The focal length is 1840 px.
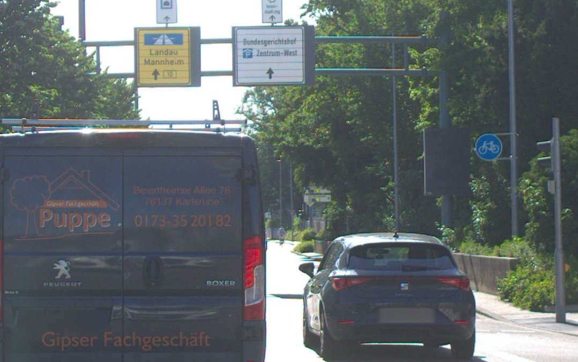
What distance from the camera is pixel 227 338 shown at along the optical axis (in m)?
12.5

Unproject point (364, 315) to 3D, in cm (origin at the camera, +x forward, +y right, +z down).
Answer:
(1999, 82, 145)

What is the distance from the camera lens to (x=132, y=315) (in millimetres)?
12414

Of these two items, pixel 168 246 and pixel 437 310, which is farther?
pixel 437 310

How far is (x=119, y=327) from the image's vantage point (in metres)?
12.4

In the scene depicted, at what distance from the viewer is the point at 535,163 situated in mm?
45273

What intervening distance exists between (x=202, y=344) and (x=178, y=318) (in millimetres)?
243

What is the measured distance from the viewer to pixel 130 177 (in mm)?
12449

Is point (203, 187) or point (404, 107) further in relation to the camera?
point (404, 107)

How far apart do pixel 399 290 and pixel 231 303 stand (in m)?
7.64

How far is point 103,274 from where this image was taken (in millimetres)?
12383

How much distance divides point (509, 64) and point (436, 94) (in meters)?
9.40

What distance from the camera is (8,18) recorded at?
36.0 metres

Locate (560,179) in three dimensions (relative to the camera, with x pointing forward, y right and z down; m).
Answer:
(37.35, 5.47, -0.03)

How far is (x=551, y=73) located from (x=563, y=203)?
5978 mm

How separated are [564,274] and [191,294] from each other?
23498 mm

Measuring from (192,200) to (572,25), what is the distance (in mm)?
31187

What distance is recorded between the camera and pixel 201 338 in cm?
1243

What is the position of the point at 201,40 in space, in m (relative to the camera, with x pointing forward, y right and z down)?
(52.25, -2.48, -3.96)

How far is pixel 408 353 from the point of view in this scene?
2191cm

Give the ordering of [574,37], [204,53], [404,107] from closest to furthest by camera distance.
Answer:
[574,37] → [204,53] → [404,107]

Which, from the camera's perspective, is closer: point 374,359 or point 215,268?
point 215,268

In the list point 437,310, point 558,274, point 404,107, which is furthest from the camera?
point 404,107
